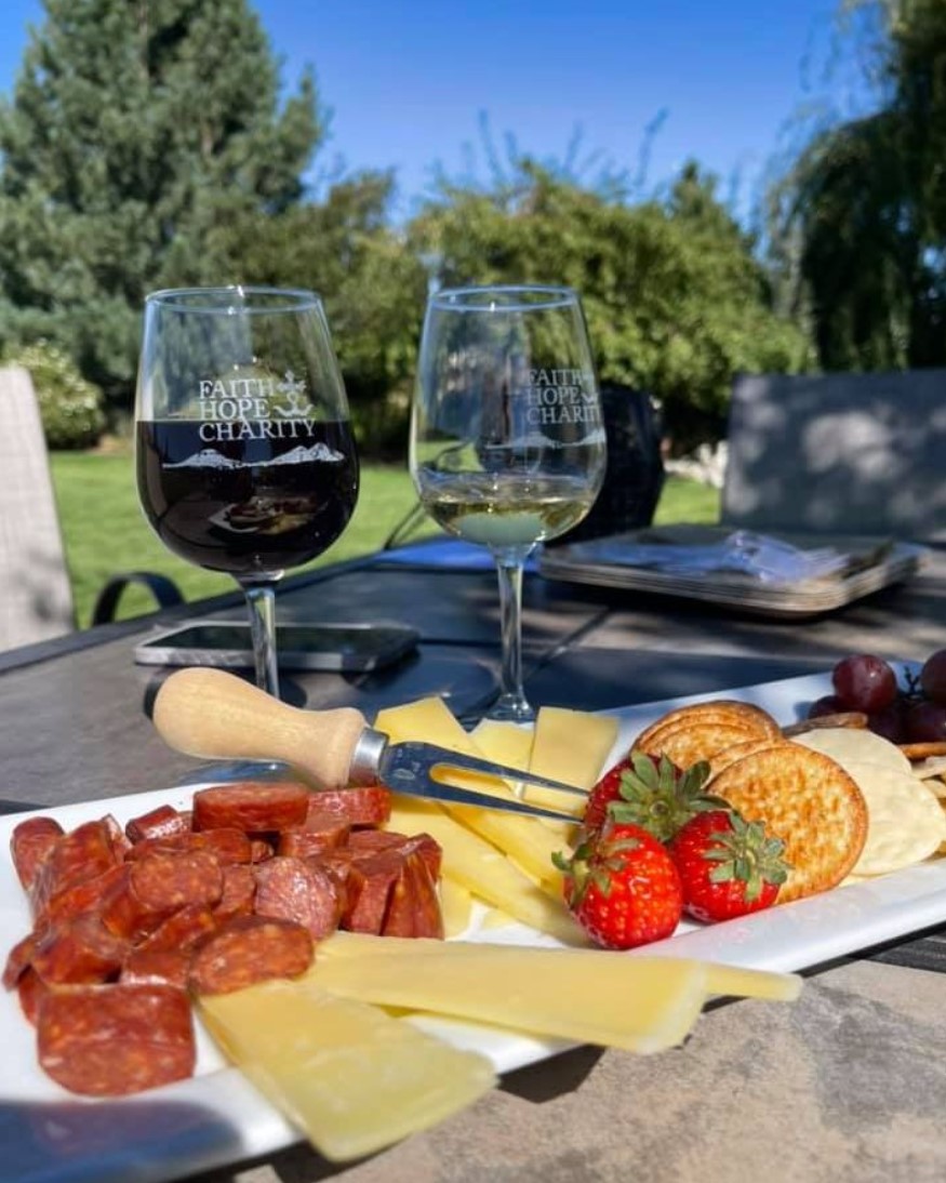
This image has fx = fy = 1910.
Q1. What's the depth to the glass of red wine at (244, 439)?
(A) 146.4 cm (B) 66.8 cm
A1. (B) 66.8 cm

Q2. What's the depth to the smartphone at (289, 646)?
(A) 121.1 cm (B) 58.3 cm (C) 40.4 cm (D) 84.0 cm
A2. (D) 84.0 cm

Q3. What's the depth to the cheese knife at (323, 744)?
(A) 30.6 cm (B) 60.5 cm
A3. (B) 60.5 cm

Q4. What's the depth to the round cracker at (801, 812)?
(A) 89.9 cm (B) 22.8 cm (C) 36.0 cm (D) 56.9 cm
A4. (D) 56.9 cm

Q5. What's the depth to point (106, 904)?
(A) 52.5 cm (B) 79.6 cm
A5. (A) 52.5 cm

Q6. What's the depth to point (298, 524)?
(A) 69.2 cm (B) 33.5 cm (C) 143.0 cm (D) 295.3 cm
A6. (A) 69.2 cm

